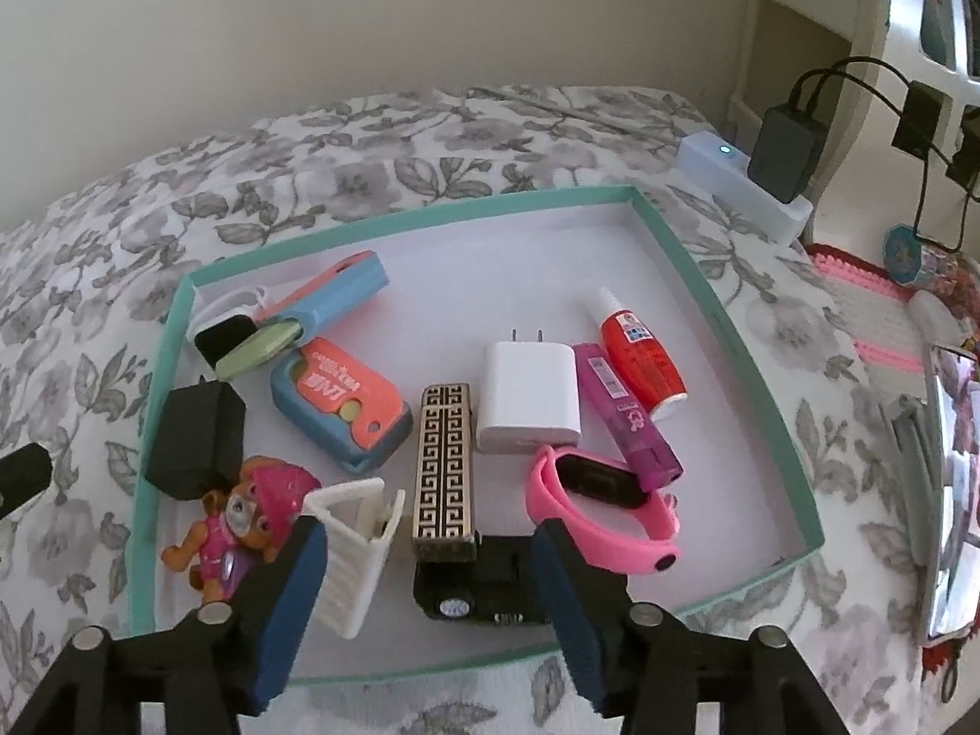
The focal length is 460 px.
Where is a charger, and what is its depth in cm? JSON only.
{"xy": [529, 407], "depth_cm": 17.7}
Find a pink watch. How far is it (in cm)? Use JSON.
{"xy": [640, 557], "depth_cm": 13.5}
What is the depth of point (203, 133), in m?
0.462
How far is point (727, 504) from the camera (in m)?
0.169
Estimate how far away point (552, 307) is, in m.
0.234
